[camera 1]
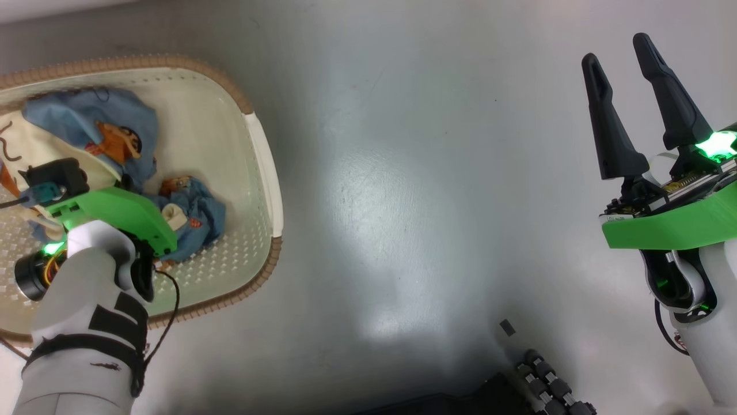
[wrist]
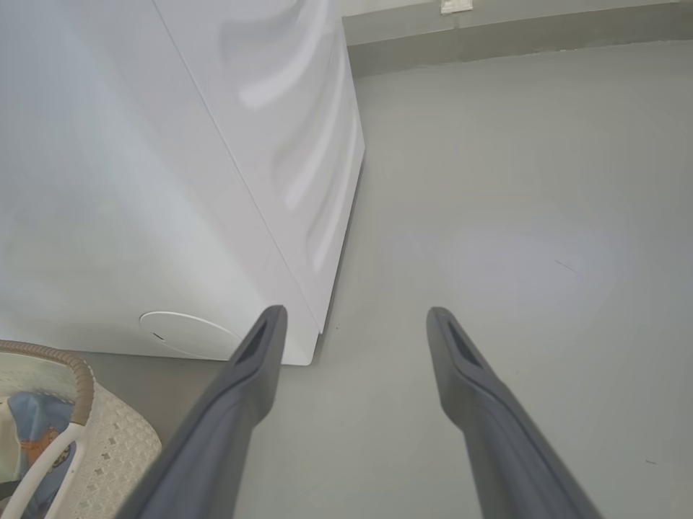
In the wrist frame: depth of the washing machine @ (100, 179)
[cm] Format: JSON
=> {"value_cm": 20.7}
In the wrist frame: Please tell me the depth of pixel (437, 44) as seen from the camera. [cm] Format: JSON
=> {"value_cm": 85.0}
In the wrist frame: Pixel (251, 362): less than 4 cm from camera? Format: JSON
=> {"value": false}
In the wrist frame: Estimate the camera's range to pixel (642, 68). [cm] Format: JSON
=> {"value_cm": 69.0}
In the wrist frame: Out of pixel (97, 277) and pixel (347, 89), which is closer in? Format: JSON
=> {"value": "pixel (97, 277)"}
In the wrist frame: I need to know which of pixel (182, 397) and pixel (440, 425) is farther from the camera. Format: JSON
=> {"value": "pixel (182, 397)"}
